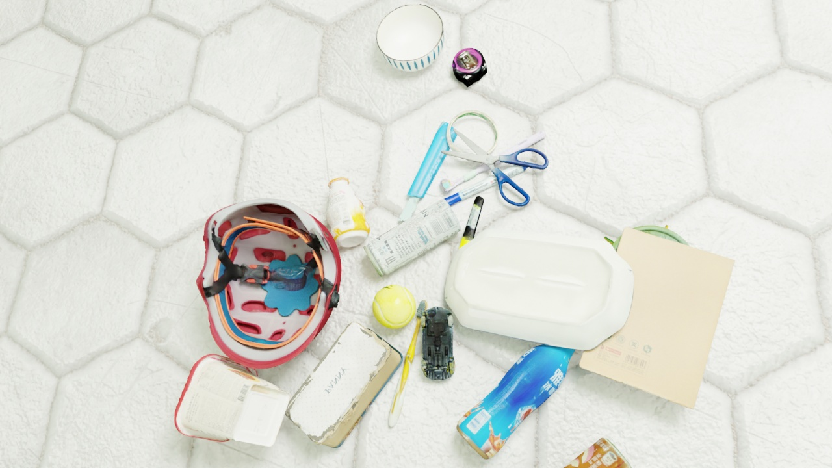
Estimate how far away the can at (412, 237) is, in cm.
92.0
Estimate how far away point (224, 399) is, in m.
0.78
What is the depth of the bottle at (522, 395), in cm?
81.7
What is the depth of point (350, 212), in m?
0.92
